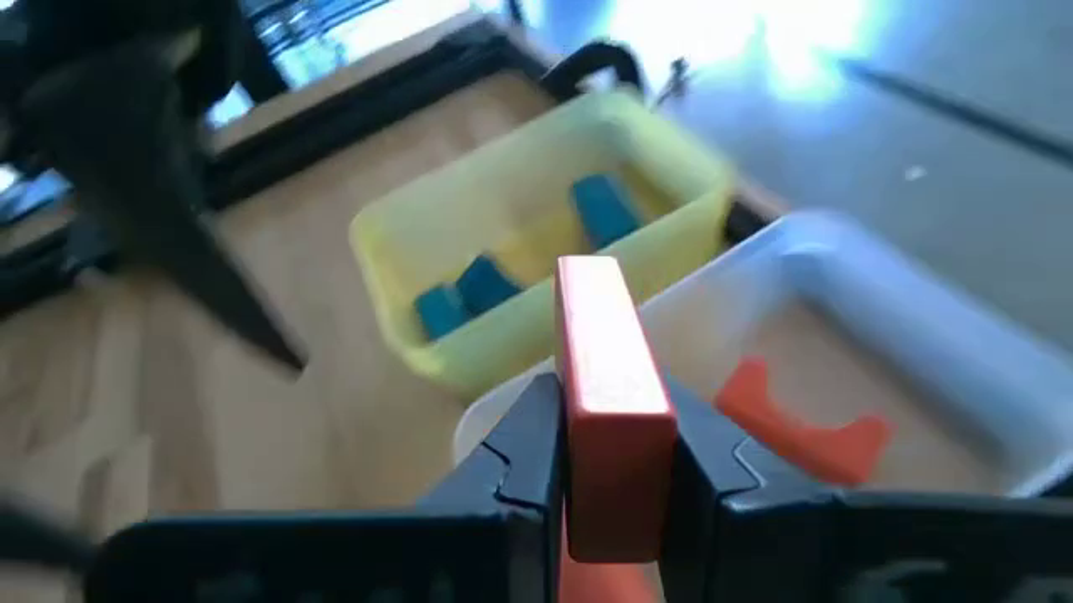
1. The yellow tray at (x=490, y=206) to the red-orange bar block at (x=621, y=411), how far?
11.7 inches
